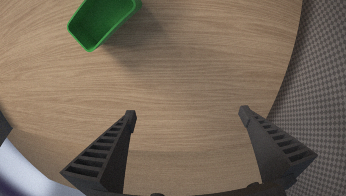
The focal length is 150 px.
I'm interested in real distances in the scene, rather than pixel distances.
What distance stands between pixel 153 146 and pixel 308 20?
2.081 ft

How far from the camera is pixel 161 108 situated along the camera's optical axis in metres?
0.370

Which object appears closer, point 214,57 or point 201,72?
point 214,57

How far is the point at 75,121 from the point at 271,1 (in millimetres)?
624

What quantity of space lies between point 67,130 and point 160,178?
84.29 inches

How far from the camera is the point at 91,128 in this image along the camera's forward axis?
1.409 feet

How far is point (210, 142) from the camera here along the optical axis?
1.504 ft

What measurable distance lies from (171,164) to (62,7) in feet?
6.600

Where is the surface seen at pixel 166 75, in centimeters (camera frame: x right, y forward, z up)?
(-1.5, 31.6, 4.8)

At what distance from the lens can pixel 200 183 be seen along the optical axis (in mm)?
2364

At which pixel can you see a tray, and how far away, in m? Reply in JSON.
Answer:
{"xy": [99, 21], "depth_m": 0.238}

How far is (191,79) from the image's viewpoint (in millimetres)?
321

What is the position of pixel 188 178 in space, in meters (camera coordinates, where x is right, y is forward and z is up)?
(0.261, 2.186, -1.337)

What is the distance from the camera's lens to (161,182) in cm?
231.4

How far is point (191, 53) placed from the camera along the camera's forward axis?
28.4cm

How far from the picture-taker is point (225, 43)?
26.9 cm

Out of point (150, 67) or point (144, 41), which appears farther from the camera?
point (150, 67)

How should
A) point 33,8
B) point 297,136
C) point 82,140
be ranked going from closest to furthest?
point 33,8
point 297,136
point 82,140
